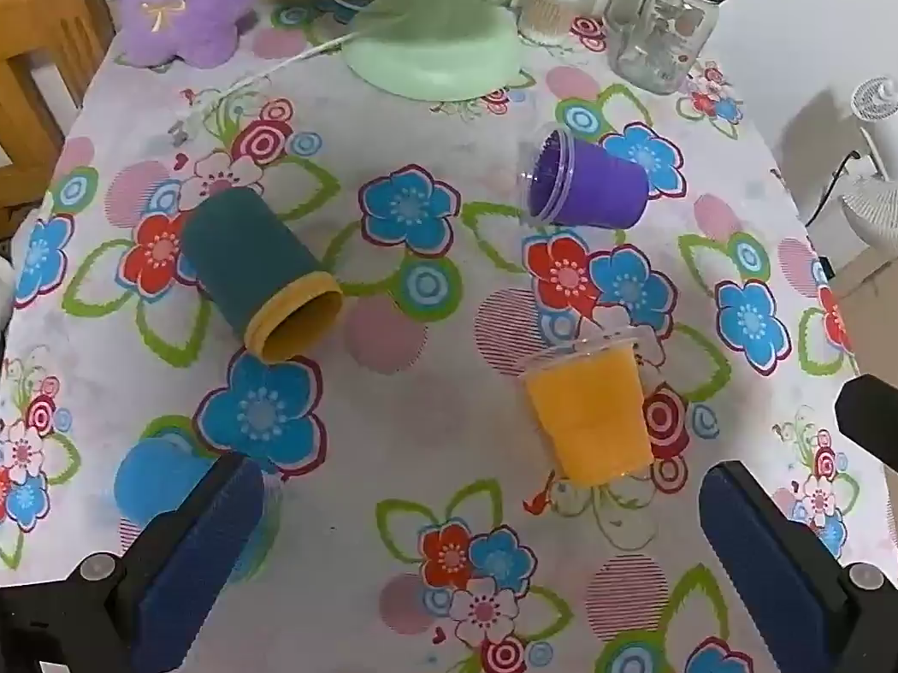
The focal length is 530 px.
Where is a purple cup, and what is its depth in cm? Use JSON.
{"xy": [575, 181], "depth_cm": 34.3}
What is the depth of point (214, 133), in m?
0.386
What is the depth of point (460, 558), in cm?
28.5
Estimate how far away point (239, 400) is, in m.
0.302
